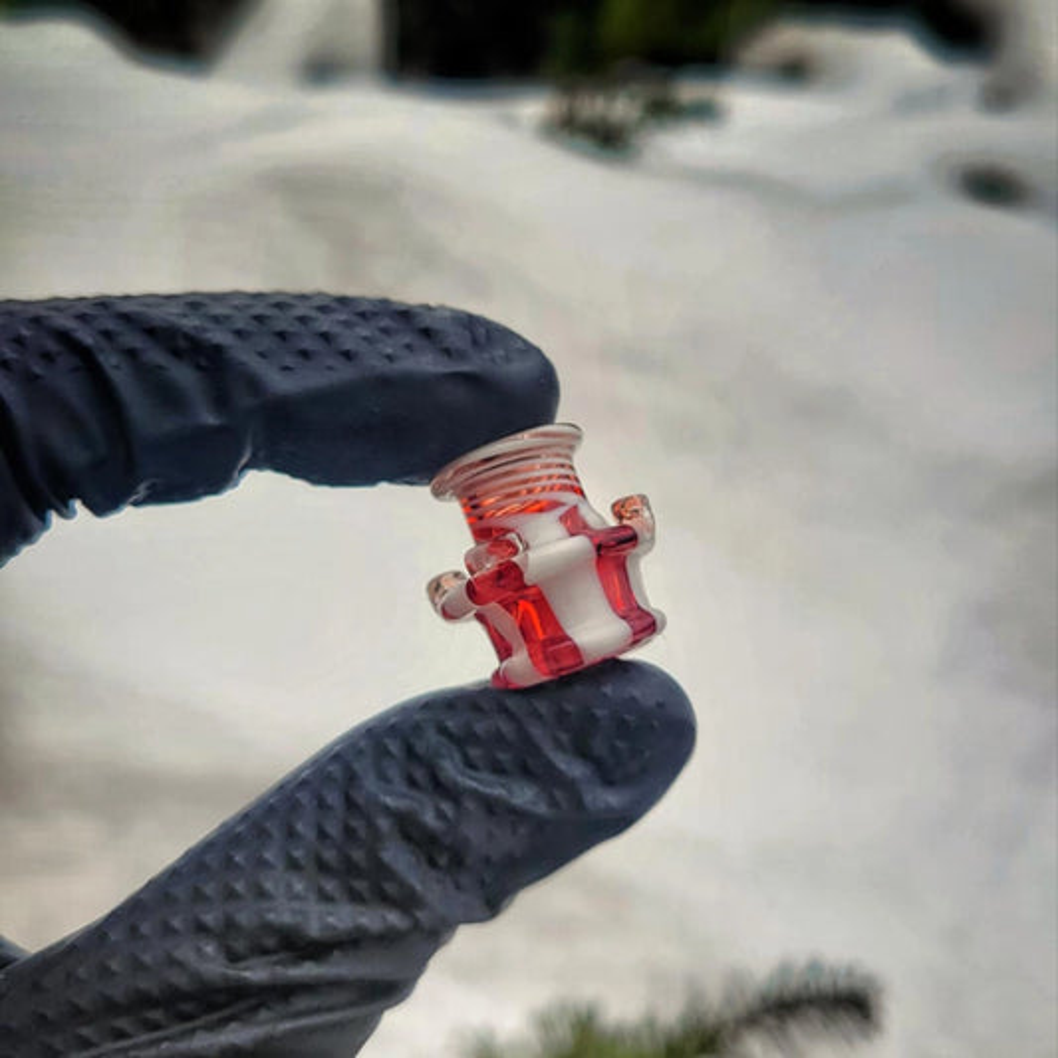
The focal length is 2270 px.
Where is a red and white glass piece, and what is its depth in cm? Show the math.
Pixel: (544, 558)
Opposite edges: (497, 441), (586, 665)
Apparent span = √((586 − 497)² + (665 − 441)²) = 241 px
Actual span ≈ 2.6 cm
Distance from the camera = focal length × actual span / apparent span = 2270 × 2.6 / 241 = 24.5 cm
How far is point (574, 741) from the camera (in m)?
0.25
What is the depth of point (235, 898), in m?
0.24
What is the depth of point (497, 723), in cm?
24.6
